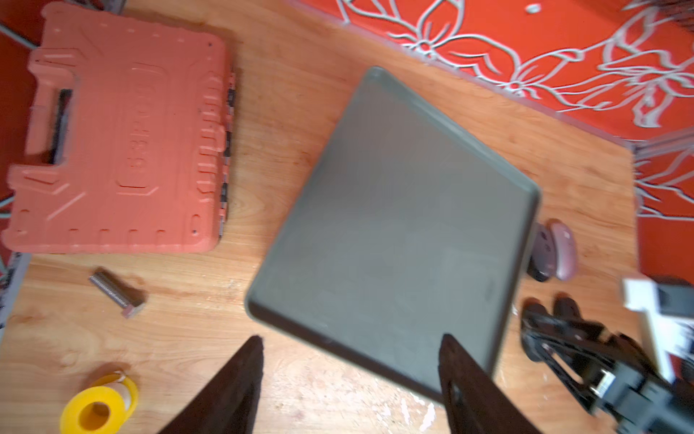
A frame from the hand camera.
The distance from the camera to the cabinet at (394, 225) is 0.196 m.
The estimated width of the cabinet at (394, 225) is 0.203 m.
